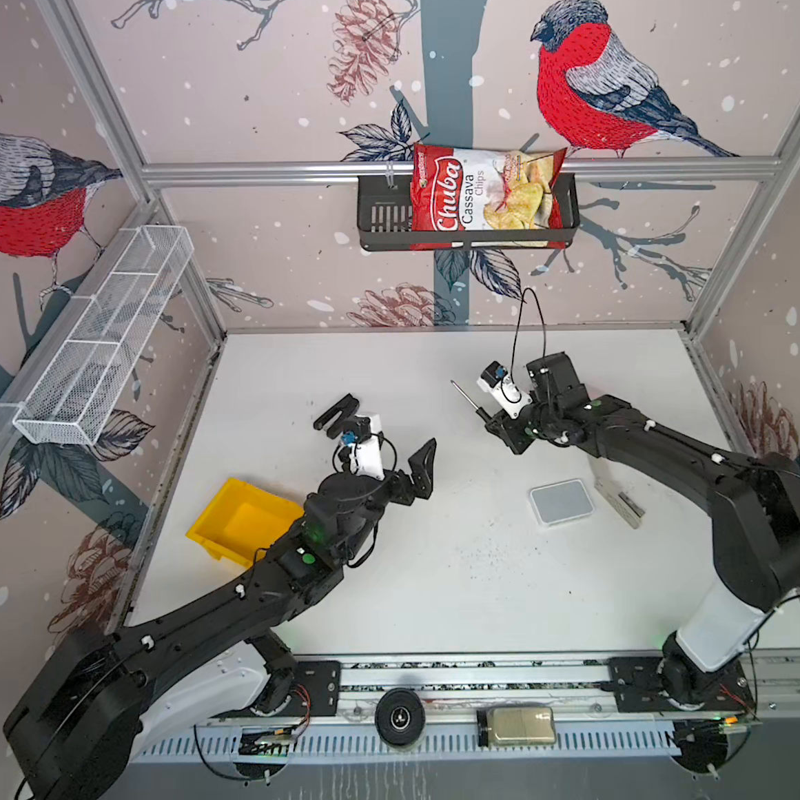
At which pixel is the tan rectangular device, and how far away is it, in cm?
(524, 723), 68.6 cm
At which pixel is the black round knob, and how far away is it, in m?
(400, 713), 0.630 m
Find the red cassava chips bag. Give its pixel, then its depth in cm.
(454, 188), 89.0 cm
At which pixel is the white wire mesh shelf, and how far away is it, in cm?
(65, 400), 71.0 cm
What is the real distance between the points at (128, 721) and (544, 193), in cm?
88.5
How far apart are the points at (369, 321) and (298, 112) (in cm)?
50.4
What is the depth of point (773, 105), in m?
0.881
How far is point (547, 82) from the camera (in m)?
0.868
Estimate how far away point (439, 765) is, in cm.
69.3
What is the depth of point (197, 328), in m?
1.204
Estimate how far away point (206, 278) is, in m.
1.157
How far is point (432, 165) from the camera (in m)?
0.874
